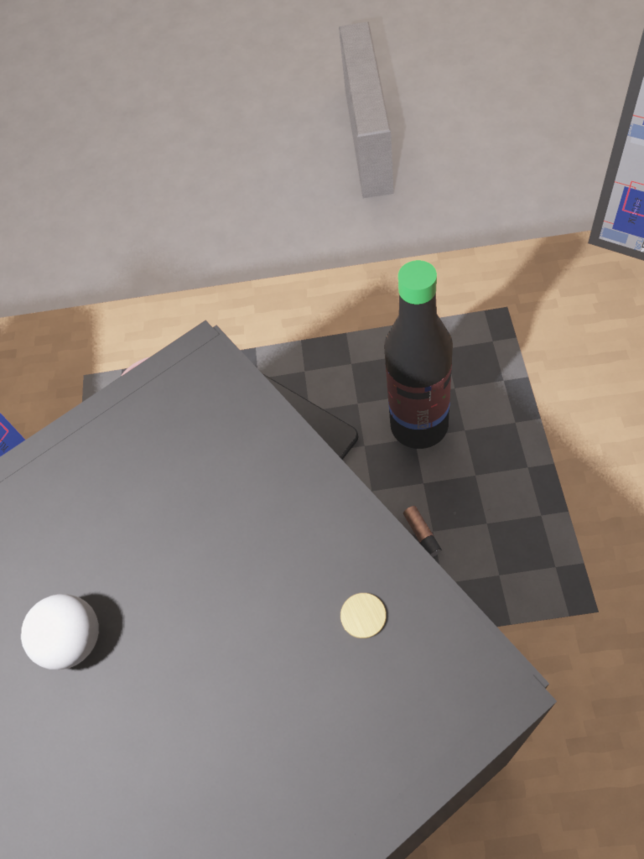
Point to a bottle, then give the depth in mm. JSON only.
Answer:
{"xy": [418, 361], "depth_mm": 655}

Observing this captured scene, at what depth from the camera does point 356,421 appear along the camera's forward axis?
807 millimetres

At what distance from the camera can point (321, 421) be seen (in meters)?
0.80

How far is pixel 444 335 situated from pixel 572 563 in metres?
0.24

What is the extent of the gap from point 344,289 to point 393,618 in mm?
544

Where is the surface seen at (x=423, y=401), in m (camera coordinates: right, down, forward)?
(0.092, -0.026, 0.703)

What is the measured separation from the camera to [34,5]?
2.86 m

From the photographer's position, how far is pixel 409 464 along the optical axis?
0.78 metres

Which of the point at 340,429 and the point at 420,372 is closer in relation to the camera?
the point at 420,372

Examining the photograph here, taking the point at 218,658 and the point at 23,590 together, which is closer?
the point at 218,658

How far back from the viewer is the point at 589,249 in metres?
0.88

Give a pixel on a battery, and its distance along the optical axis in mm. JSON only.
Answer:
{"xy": [422, 531], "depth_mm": 723}

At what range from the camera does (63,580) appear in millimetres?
455

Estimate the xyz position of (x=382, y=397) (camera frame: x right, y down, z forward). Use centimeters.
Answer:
(6.5, -3.4, 81.8)

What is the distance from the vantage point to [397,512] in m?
0.75

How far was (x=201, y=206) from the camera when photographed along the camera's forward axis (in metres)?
2.23

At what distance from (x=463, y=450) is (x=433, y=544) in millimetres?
112

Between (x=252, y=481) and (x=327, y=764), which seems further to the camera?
(x=252, y=481)

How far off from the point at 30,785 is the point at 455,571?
422 mm
